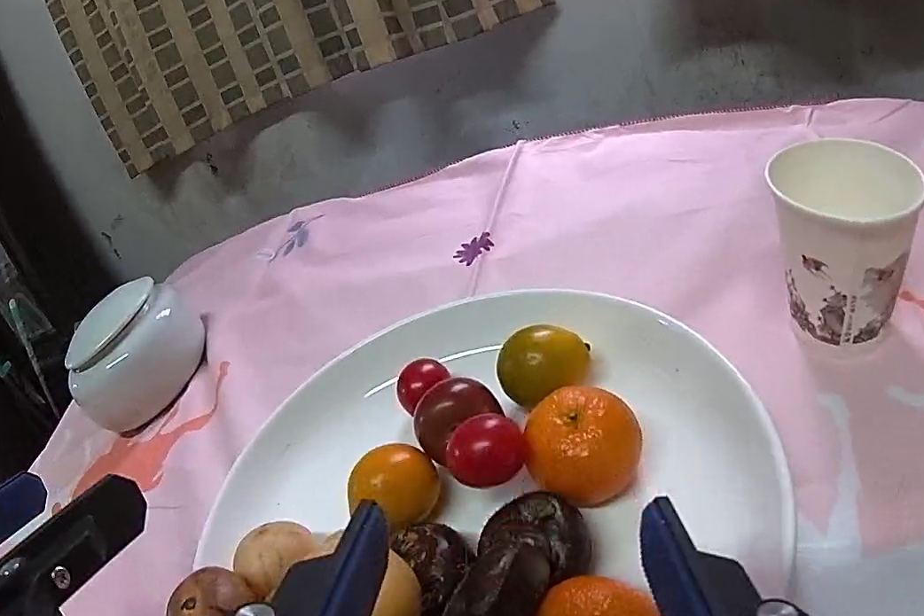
- If a hook dragged the white jar horizontally until it lined up with the picture's centre, would it move left or right?
- Right
- If the robot exchanged the positions of the white jar and the small red tomato at column 487, row 448, would the small red tomato at column 487, row 448 appear on the right or left of the white jar?
- Left
- Does a leftward nudge carry the paper cup toward the centre or away from the centre of the image?
- Toward the centre
- If an opening were sized for the white jar but the small red tomato at column 487, row 448 needed to pass through, would it be too wide or too narrow?
- Too wide
- If the camera were focused on the white jar, would switching to the paper cup mean focusing farther away?
- No
- If a robot planned a grasp for the small red tomato at column 487, row 448 assuming it was the size of the white jar, would it underestimate or overestimate the object's width?
- Overestimate
